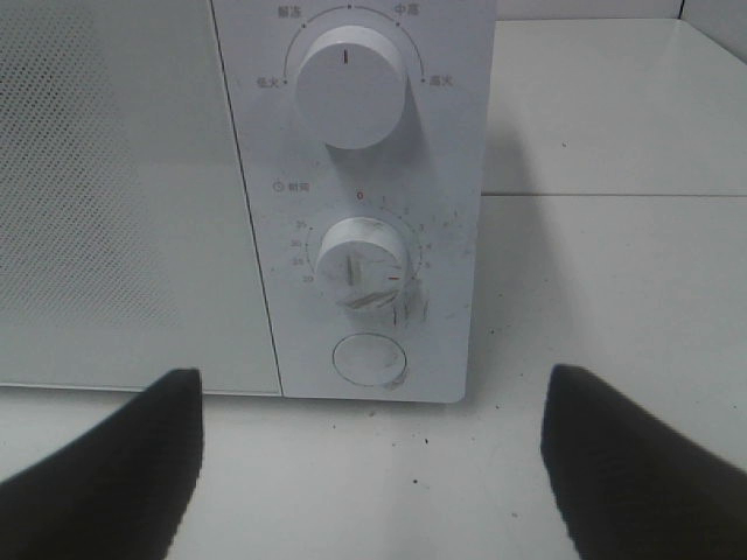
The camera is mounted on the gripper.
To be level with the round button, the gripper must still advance 14.5 centimetres.
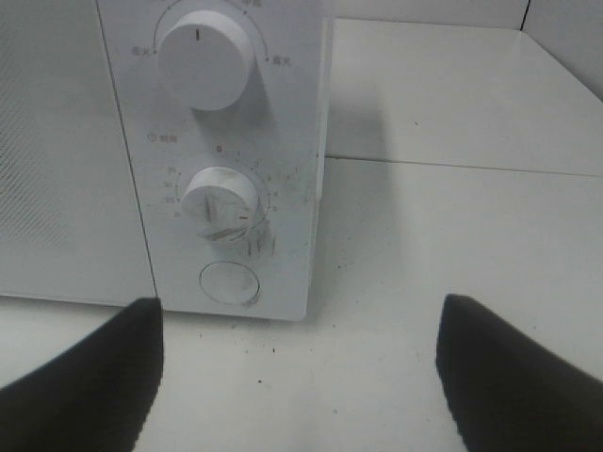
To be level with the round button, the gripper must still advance 14.6 centimetres.
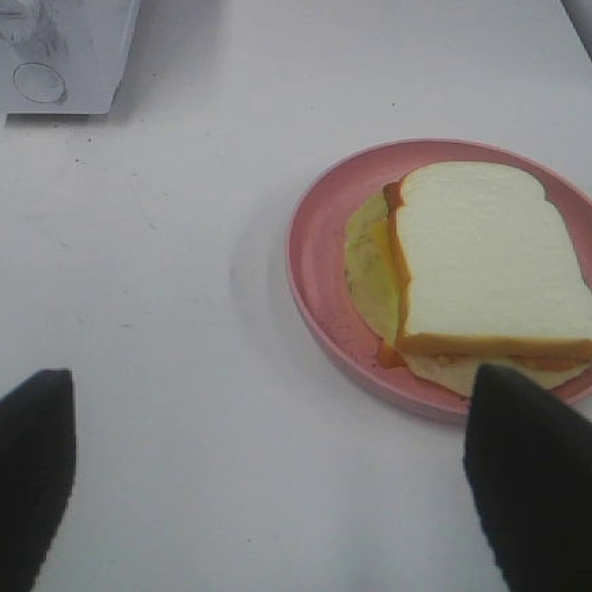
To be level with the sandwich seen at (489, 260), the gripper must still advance 24.0 centimetres.
